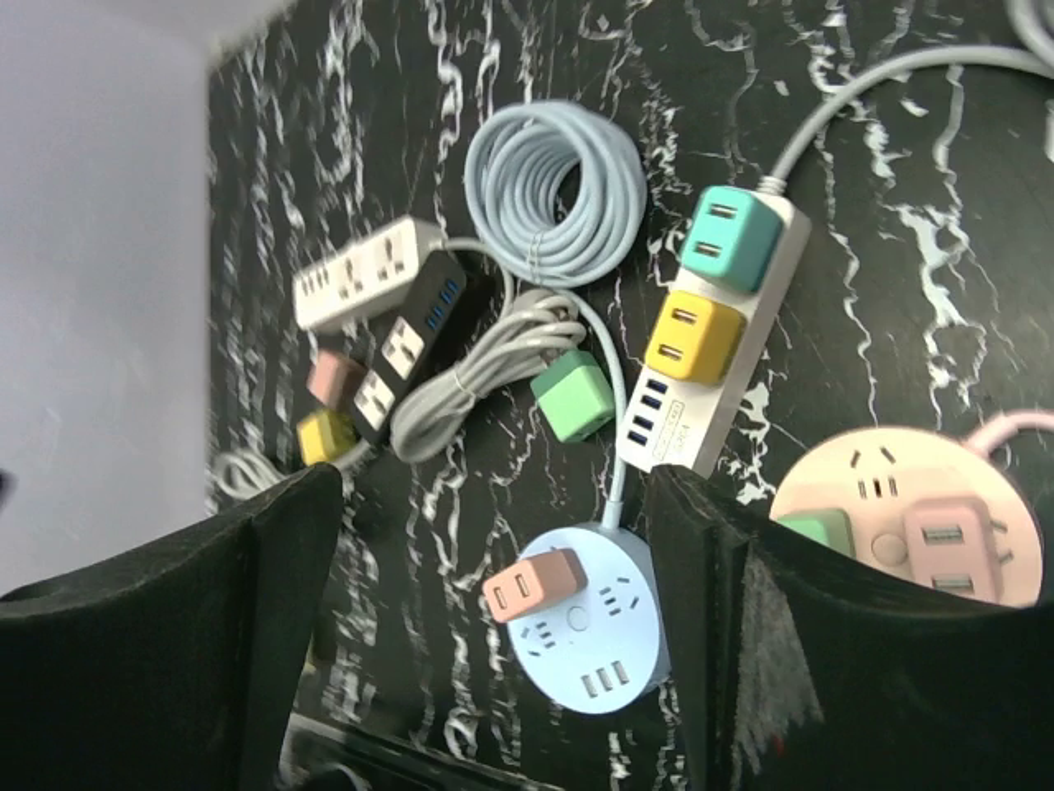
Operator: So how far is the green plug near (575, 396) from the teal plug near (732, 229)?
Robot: 14.4 centimeters.
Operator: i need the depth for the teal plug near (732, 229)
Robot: 28.7 centimeters.
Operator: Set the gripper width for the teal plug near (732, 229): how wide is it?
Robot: 4.2 centimeters.
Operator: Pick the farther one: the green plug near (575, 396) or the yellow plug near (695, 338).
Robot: The green plug.
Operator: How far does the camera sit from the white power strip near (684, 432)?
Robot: 34.6 centimeters.
